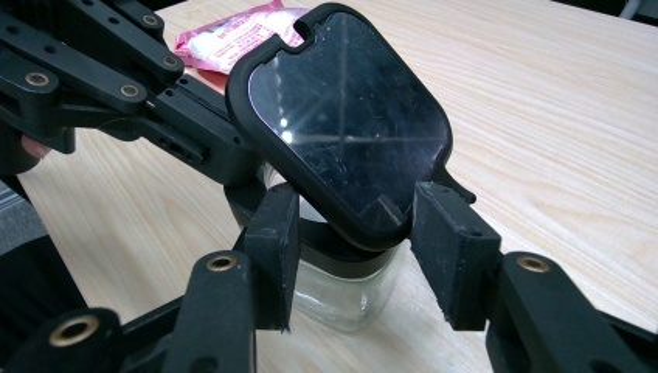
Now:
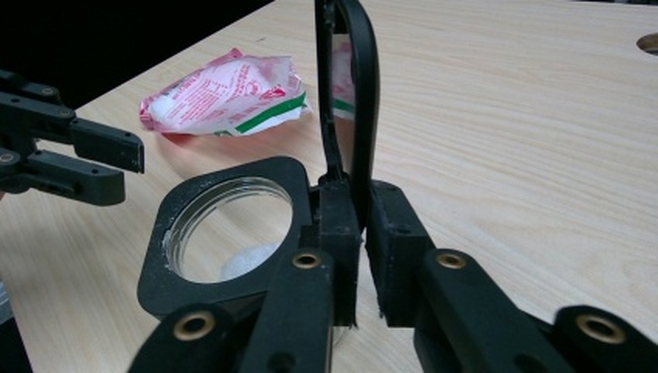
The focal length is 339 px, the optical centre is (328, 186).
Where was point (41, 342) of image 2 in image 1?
[85, 264]
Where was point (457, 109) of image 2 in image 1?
[508, 97]
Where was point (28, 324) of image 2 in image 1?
[68, 244]
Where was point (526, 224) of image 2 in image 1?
[580, 210]
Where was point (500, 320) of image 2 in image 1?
on the gripper
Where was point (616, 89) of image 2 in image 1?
[655, 103]
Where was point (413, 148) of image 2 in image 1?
[468, 127]
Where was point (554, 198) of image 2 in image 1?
[604, 190]
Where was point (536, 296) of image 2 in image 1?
[592, 273]
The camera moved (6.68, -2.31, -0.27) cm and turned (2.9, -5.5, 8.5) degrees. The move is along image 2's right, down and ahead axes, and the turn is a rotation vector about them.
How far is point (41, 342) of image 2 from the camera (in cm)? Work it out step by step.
In image 1: (85, 264)
Lens distortion: small
With the camera's turn undone = (85, 264) rotated by (-2.9, 5.5, -8.5) degrees = (142, 308)
Disparity in x = 142 − 41 = 101 px
Pixels from centre = 142 − 328 = -186 px
Depth = (focal length × move right − pixels from centre × move ahead) / disparity = (339 × 6.68 − (-186) × (-0.27)) / 101 = (2264.52 − 50.22) / 101 = 2214.3 / 101 = 21.9 cm
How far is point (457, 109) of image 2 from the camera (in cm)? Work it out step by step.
In image 1: (508, 97)
Lens distortion: small
With the camera's turn undone = (508, 97) rotated by (-2.9, 5.5, -8.5) degrees = (534, 82)
Disparity in x = 534 − 457 = 77 px
Pixels from centre = 534 − 328 = 206 px
Depth = (focal length × move right − pixels from centre × move ahead) / disparity = (339 × 6.68 − 206 × (-0.27)) / 77 = (2264.52 − (-55.62)) / 77 = 2320.14 / 77 = 30.1 cm
